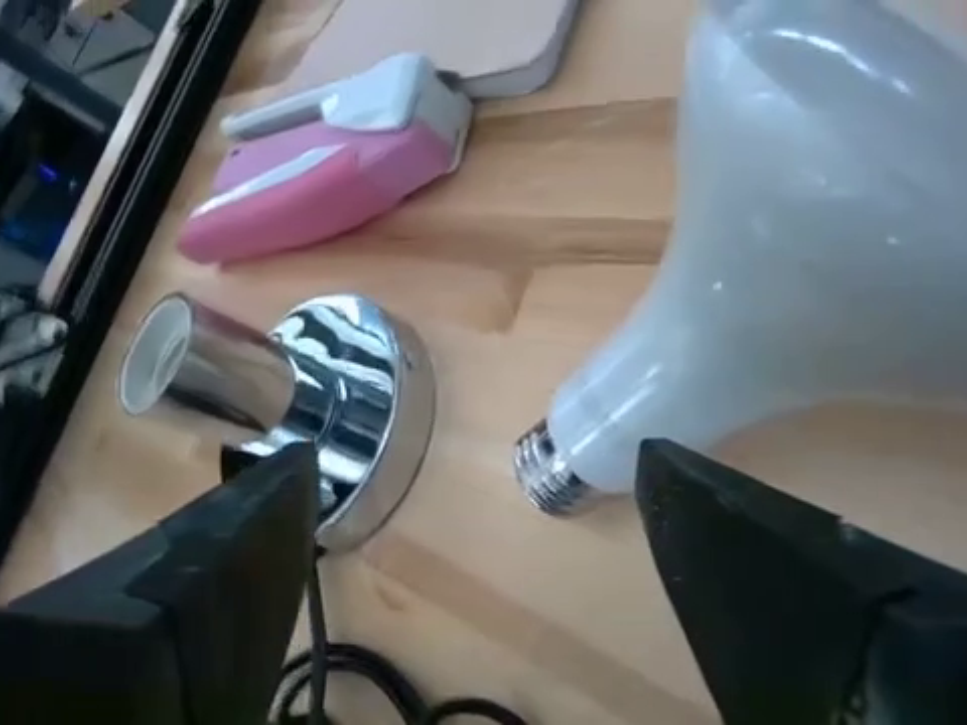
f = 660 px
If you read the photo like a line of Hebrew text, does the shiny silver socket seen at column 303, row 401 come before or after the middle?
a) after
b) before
a)
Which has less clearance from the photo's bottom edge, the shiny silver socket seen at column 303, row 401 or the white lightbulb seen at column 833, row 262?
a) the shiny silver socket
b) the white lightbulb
a)
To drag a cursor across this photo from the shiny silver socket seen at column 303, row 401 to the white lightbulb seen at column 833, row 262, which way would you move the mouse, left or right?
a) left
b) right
b)
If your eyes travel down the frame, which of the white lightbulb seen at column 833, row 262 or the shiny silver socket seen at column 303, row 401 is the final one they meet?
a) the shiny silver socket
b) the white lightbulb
a)
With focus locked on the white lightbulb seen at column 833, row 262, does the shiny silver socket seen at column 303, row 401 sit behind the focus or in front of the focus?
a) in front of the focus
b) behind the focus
b)
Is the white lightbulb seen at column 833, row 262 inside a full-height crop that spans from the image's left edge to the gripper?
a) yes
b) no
b)
